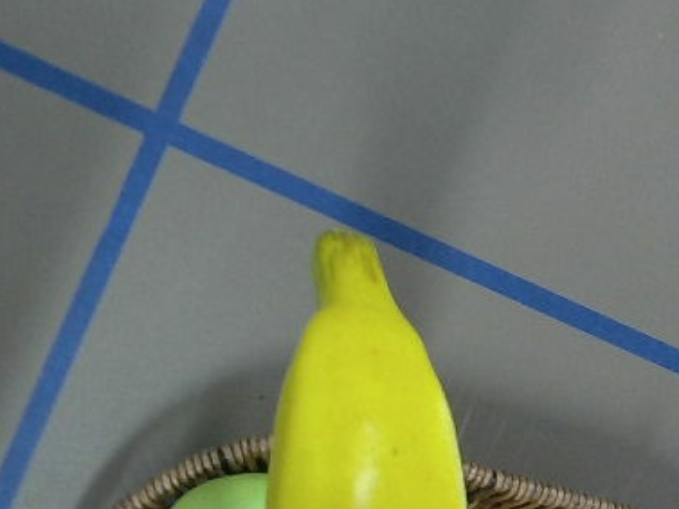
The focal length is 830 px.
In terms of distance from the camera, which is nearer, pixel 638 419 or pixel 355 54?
pixel 355 54

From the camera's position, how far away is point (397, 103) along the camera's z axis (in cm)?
34.0

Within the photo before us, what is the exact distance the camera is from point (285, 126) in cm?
33.4

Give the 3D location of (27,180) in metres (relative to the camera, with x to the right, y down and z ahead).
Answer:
(-0.123, -0.029, 0.319)

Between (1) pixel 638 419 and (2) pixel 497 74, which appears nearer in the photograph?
(2) pixel 497 74

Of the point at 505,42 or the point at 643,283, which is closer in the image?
the point at 505,42

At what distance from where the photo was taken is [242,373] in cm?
34.2

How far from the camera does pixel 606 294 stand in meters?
0.365

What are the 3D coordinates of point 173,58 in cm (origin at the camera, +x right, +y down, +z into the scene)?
(-6.6, -7.8, 32.3)

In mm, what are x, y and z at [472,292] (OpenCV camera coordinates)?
(55, 16, 355)

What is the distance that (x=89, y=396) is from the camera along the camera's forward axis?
0.332 meters

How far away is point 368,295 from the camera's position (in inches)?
6.70

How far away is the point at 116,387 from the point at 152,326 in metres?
0.029

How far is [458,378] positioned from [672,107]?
14.7 centimetres

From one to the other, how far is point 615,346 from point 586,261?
3.9 centimetres

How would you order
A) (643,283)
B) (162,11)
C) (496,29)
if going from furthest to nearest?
(643,283)
(496,29)
(162,11)

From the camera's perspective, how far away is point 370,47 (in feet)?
1.101

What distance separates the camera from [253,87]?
0.329m

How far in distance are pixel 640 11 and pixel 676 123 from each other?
0.050 m

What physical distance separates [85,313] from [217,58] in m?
0.115

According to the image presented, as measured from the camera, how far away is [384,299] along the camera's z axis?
6.78 inches

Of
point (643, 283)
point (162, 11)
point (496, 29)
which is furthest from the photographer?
point (643, 283)

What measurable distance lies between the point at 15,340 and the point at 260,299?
0.324 ft
